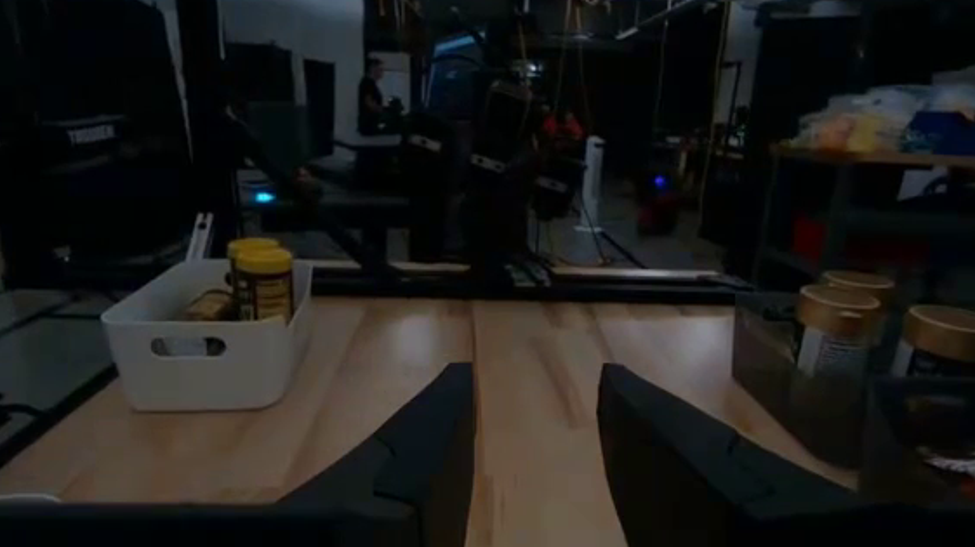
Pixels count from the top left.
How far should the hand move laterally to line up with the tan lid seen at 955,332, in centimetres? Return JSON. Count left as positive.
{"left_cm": -32.1}
